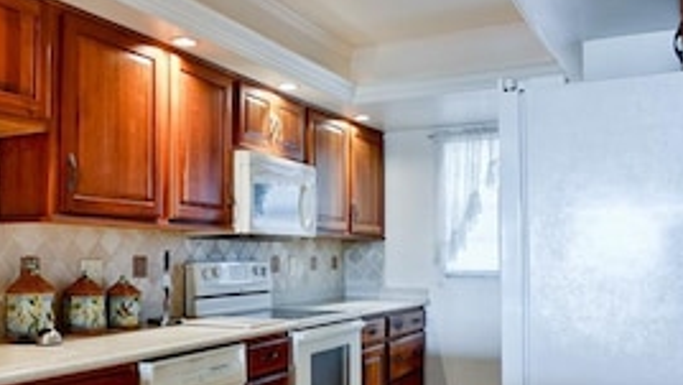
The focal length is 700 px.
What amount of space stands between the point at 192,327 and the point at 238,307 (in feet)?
2.39

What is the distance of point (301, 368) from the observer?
3.13 metres

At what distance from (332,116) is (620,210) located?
2.63m

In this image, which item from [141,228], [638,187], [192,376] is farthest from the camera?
[141,228]

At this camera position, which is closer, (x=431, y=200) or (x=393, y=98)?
(x=393, y=98)

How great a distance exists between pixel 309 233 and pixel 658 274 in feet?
7.42

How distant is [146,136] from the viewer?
9.11 ft

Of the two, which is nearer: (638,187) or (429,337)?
(638,187)

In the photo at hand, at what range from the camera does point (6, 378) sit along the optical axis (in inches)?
69.3

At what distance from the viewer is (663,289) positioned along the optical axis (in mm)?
1865

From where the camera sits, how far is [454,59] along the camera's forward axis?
4045mm

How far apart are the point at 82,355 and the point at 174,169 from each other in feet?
3.40

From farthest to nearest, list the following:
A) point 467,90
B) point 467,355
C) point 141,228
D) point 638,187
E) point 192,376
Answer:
point 467,355 > point 467,90 > point 141,228 > point 192,376 > point 638,187

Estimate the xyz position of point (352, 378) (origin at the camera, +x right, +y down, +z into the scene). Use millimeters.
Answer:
(52, 974, 3616)

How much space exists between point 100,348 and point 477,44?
8.78 feet

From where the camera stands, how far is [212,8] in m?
3.04

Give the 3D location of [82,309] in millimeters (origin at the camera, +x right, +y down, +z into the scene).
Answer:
(-1010, 458, 2655)

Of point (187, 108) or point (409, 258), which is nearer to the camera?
point (187, 108)

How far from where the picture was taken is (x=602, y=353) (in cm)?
191

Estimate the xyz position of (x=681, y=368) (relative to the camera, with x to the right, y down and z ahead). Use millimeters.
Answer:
(865, 454, 1827)

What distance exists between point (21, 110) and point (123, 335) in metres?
0.93

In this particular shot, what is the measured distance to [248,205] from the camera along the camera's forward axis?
3331 millimetres

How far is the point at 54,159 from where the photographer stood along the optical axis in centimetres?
237
